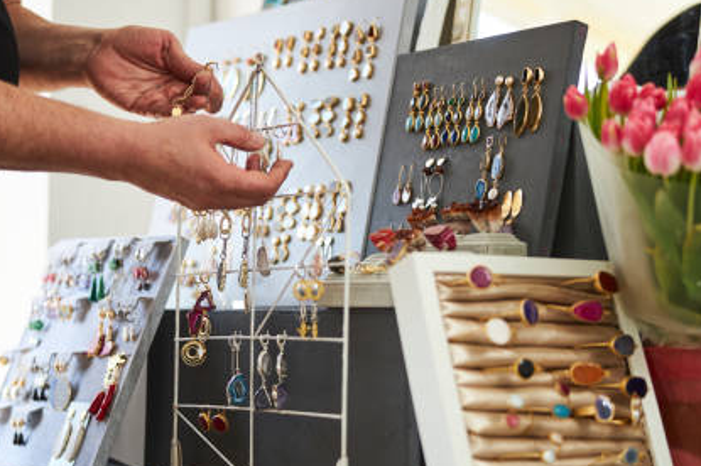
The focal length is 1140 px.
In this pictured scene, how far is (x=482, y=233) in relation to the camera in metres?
1.40

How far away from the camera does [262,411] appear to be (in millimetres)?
1502

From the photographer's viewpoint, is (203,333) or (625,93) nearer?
(625,93)

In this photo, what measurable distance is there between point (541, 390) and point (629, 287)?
0.16 meters

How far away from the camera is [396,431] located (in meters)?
1.33

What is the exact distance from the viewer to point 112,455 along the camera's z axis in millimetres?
1765

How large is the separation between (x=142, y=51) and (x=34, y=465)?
2.09 ft

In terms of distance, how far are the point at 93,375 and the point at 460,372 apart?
0.78 metres

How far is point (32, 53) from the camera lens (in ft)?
5.13

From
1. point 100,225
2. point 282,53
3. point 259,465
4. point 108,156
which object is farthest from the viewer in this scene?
point 100,225

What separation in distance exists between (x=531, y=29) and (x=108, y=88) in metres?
0.58

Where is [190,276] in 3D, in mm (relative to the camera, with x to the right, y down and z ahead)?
(-241, 65, 1703)

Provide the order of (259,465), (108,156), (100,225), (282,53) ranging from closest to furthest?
(108,156) < (259,465) < (282,53) < (100,225)

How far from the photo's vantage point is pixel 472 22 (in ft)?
5.94

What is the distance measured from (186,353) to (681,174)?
2.59 feet

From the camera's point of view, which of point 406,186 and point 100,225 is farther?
point 100,225

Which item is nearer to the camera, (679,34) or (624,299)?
(624,299)

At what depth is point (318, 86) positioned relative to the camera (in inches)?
74.6

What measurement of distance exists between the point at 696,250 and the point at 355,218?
2.28 ft

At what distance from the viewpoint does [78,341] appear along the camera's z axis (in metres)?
1.76

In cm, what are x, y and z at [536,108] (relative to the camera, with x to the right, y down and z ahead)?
(25, -16, 151)

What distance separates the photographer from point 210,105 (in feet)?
4.97

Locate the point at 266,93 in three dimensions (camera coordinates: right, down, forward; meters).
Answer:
(-0.15, -0.24, 1.98)
